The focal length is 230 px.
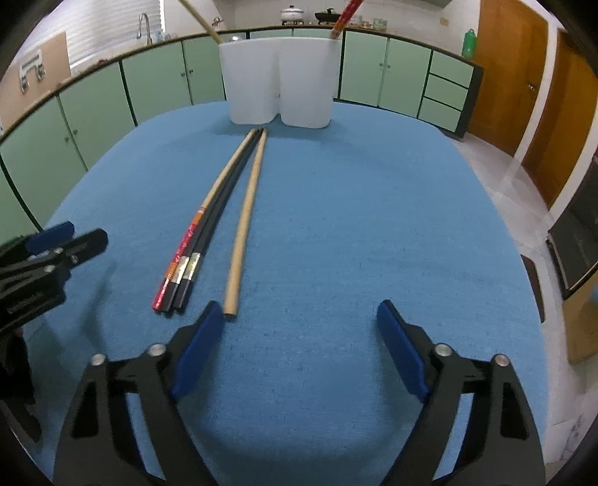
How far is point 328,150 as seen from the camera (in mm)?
233

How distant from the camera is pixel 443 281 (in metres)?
0.136

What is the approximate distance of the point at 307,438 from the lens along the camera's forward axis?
8.2cm

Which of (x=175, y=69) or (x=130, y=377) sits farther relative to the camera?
(x=175, y=69)

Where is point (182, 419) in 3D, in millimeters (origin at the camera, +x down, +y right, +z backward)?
(93, -62, -83)

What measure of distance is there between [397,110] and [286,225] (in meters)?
2.033

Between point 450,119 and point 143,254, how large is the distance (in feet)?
7.157

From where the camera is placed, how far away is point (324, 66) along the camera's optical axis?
0.653 feet

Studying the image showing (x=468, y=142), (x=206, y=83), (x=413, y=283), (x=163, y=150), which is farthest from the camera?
(x=468, y=142)

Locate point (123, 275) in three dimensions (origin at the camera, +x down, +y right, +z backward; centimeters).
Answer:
(2.3, -13.2, -13.4)

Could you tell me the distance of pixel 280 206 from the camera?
0.579ft

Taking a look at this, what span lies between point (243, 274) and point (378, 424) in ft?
0.387

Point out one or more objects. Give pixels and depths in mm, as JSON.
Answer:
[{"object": "plain wooden chopstick", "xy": [245, 221], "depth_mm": 162}, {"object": "red-and-cream chopstick", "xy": [197, 218], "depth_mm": 163}, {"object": "white two-compartment holder", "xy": [280, 79], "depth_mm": 219}]

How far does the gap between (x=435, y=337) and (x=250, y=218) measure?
0.151m

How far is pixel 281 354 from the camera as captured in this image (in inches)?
4.32

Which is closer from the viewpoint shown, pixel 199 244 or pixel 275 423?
pixel 275 423

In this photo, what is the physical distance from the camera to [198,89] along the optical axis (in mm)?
1319

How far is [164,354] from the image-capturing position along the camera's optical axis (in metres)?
0.067
